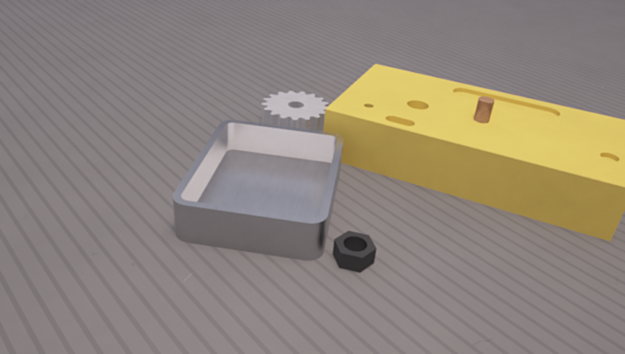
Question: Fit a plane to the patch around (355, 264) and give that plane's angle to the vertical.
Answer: 0°

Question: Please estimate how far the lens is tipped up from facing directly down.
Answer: 58°

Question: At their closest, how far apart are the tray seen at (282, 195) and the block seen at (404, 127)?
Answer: 0.6 cm

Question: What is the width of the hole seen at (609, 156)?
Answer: 1.1 cm

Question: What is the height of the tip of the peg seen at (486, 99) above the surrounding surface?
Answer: 1.4 cm

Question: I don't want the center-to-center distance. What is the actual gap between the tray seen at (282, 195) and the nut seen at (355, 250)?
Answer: 0.5 cm

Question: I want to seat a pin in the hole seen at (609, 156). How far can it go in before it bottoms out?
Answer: 0.3 cm

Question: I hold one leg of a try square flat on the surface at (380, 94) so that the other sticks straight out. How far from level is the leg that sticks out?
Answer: 90°

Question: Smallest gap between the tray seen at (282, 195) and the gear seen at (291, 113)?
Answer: 2.7 cm

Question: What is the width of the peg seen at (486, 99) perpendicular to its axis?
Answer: 1.0 cm

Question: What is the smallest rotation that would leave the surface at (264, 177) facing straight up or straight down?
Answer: 0°

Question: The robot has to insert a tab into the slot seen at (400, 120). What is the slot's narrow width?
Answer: 0.9 cm

